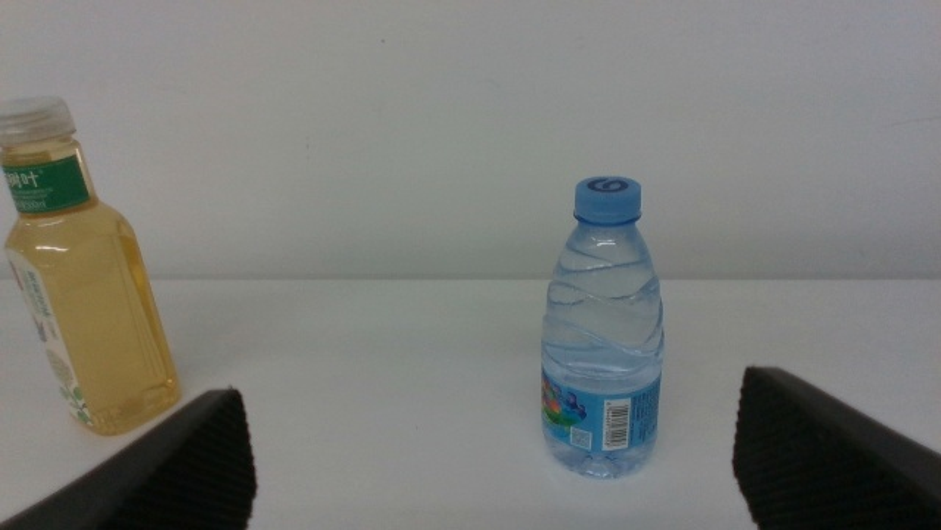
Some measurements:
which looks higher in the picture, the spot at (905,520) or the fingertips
the fingertips
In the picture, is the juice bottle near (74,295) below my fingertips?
no
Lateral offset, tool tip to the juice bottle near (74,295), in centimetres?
23.8 to the left
